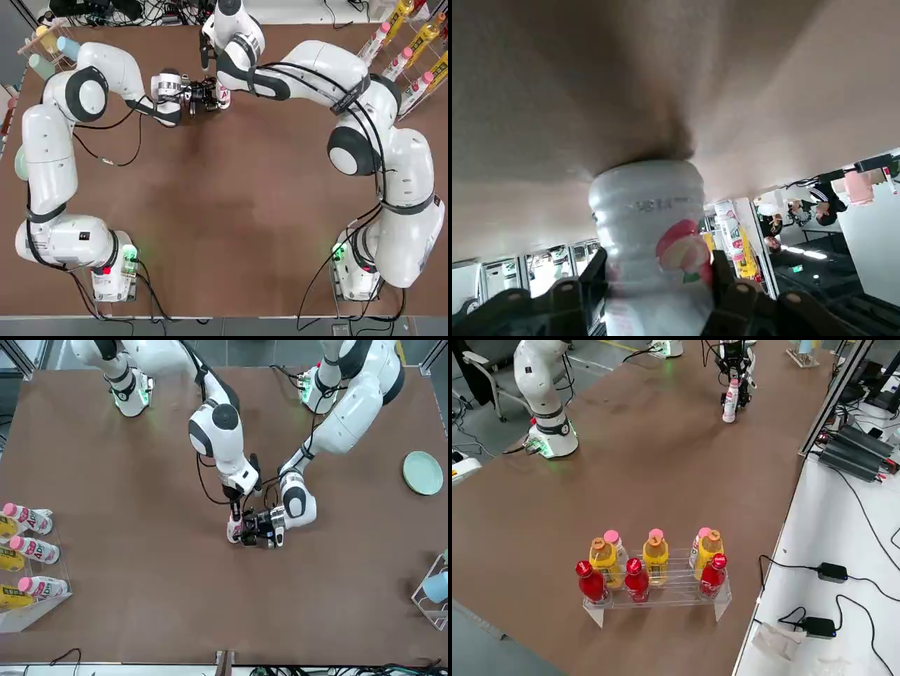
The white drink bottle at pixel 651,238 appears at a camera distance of 112 millimeters.
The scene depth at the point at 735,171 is 253 millimeters.
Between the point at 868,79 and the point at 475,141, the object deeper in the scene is the point at 868,79.
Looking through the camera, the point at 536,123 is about 71 millimeters away.
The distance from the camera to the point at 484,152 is 80 millimeters.
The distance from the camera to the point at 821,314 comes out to 89 millimeters.
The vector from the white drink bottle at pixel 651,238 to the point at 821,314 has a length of 66 millimeters.
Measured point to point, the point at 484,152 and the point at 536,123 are 23 millimeters apart.
